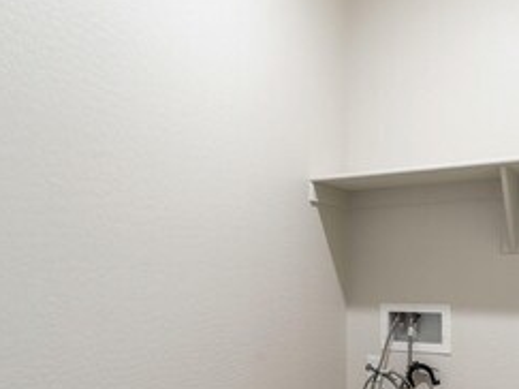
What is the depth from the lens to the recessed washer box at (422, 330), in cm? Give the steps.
Edge pixels: (381, 329), (451, 329)
Physical size across the view ≈ 31.2 cm
Apparent size = 451 - 381 = 70 px
Focal length ≈ 530 px
Depth = focal length · physical size / apparent size = 530 · 31.2 / 70 = 236.2 cm
